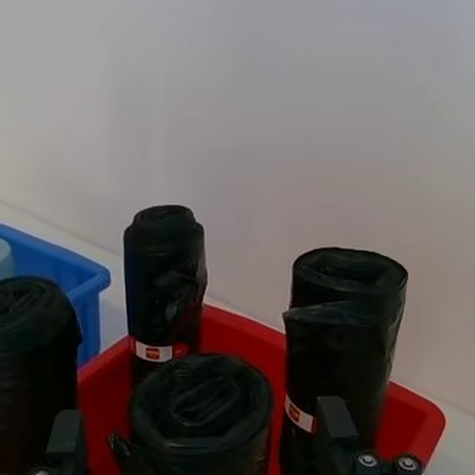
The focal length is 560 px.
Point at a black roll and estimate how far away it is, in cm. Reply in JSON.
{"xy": [194, 462], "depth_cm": 15.1}
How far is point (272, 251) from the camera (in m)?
0.436
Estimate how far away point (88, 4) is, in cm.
45.7
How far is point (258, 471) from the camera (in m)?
0.166
